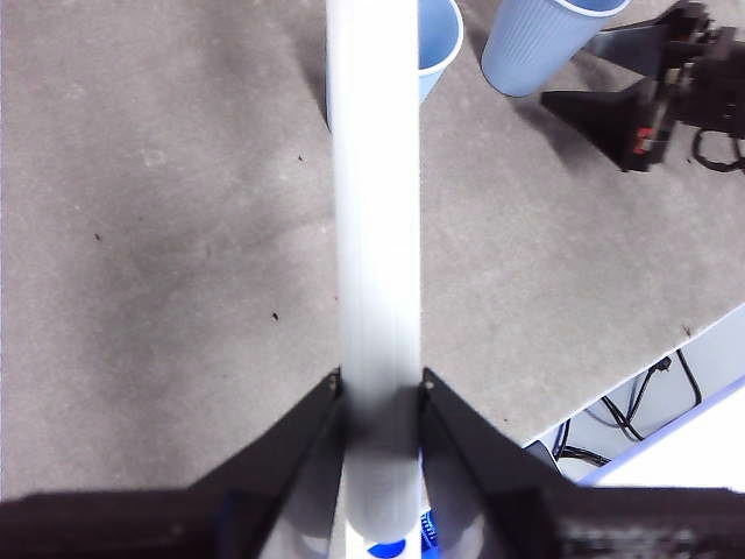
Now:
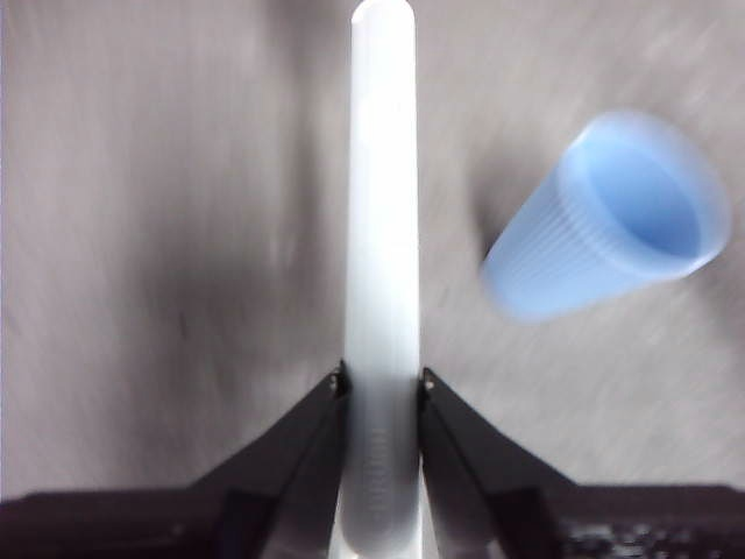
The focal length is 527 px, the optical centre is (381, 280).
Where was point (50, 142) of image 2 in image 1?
out of view
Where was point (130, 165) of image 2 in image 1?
[9, 125]
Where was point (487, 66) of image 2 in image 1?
out of view
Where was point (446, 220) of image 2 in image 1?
[288, 90]
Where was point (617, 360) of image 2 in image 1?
[457, 160]
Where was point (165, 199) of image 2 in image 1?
[47, 143]
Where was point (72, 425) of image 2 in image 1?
[43, 323]
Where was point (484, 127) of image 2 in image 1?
out of view
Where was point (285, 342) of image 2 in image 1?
[183, 223]
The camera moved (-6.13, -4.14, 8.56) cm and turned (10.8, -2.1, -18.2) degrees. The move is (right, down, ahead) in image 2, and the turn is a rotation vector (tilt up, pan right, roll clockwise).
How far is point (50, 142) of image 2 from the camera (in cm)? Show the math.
Match in image 1: out of view, so can't triangulate
Estimated depth ≈ 28.3 cm
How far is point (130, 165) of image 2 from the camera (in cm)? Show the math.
Match in image 1: (9, 125)
Lens distortion: small
With the camera's turn undone = (9, 125) rotated by (-10.8, 2.1, 18.2) degrees = (102, 133)
Disparity in y = 133 - 165 = -32 px
Pixels from centre = 133 - 280 = -147 px
Depth = (focal length · move down - pixels from centre · move ahead) / disparity = (527 · (-4.14) - (-147) · 8.56) / (-32) = (-2181.78 - (-1258.32)) / (-32) = -923.46 / (-32) = 28.9 cm
